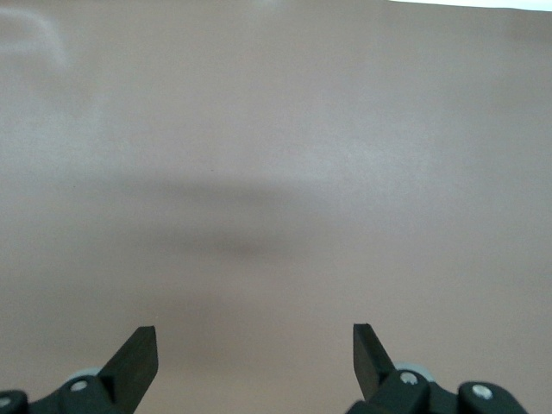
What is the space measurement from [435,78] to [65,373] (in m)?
0.819

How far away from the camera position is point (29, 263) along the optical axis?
59.4 centimetres

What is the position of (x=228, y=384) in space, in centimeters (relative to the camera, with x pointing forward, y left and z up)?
(58.8, 8.7, -31.2)

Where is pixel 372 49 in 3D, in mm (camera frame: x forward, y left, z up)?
(515, -146, 247)

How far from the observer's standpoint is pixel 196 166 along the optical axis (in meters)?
0.554

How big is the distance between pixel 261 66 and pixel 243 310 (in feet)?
1.330

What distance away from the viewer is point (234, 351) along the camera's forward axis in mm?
582

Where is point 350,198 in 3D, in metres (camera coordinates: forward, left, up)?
(0.540, -0.117, 0.015)

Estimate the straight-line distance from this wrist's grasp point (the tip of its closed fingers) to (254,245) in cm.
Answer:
39.8

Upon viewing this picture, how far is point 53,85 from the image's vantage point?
22.00 inches

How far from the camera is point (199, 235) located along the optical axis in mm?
566

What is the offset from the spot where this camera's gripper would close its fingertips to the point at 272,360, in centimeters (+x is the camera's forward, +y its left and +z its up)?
(41.5, 0.0, -20.6)

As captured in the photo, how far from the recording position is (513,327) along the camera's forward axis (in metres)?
0.541

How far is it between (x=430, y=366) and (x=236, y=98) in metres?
0.550

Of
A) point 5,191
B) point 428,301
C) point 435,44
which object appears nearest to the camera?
point 435,44

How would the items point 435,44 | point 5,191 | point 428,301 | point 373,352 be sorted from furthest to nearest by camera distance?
point 5,191 → point 428,301 → point 435,44 → point 373,352

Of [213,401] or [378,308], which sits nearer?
[378,308]

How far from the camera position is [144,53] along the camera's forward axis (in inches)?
21.34

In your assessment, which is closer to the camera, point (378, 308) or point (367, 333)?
point (367, 333)

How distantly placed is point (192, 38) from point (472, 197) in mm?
514

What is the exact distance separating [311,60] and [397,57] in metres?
0.132

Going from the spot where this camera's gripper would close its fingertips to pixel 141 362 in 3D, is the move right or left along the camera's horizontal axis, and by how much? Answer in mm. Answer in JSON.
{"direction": "left", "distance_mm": 44}

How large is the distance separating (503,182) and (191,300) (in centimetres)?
54.7

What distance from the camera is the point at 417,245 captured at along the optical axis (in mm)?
540

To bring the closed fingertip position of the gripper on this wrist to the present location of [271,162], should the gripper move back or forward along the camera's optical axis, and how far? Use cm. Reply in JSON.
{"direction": "forward", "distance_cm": 38.0}

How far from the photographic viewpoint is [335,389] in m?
0.575

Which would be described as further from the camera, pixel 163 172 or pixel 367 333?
pixel 163 172
